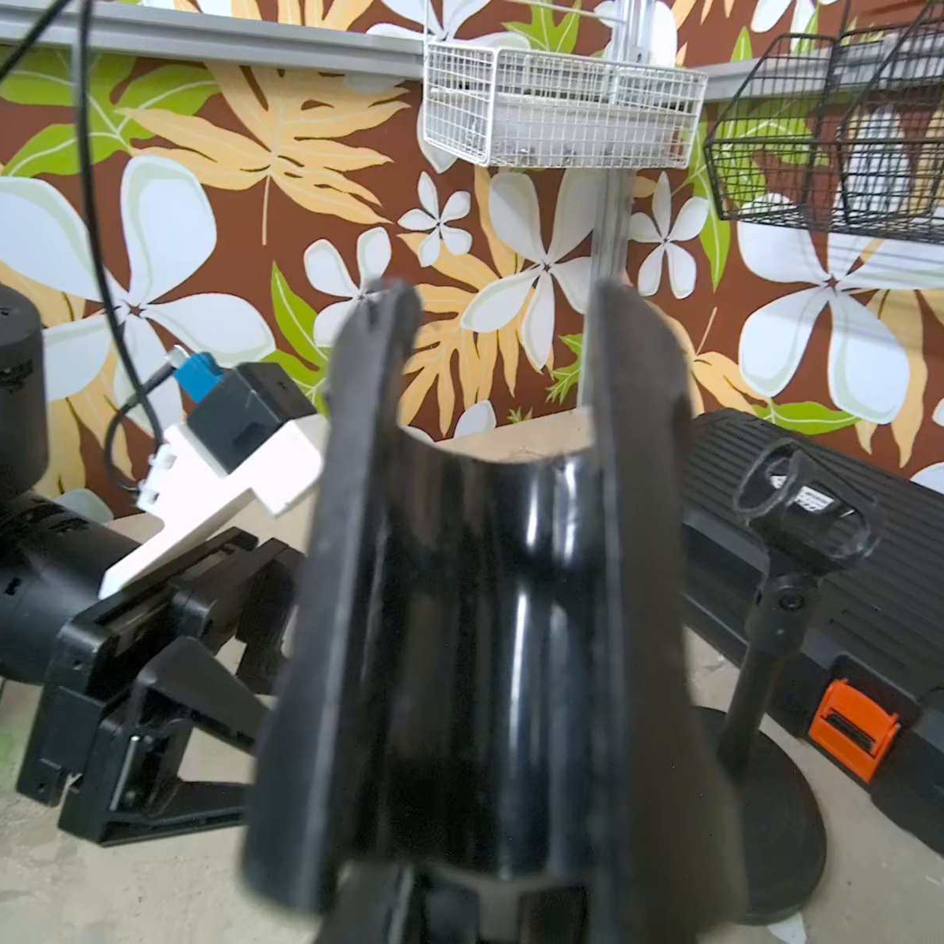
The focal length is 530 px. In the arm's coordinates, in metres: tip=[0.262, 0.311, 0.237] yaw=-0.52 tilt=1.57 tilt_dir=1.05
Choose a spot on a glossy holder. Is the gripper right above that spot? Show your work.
Glossy holder: at (491, 791)
Spot straight below the gripper: (494, 773)
Offset right in the picture ≈ 0.000 m
Offset up in the picture ≈ -0.026 m
Picture right, in the arm's axes = (cos(yaw), sin(yaw)) = (cos(-0.52), sin(-0.52)) = (0.868, -0.497)
Picture up, in the arm's axes = (-sin(yaw), cos(yaw)) = (0.497, 0.868)
Move = offset right × picture right + offset up × picture up = 0.000 × (0.868, -0.497) + (-0.026) × (0.497, 0.868) = (-0.013, -0.023) m
Target = tip + move = (0.262, 0.311) + (-0.013, -0.023) = (0.249, 0.288) m
Length of the move = √((-0.013)² + (-0.023)²) = 0.026 m
Lined up (within 0.02 m)? 0.026 ≥ 0.02, so no
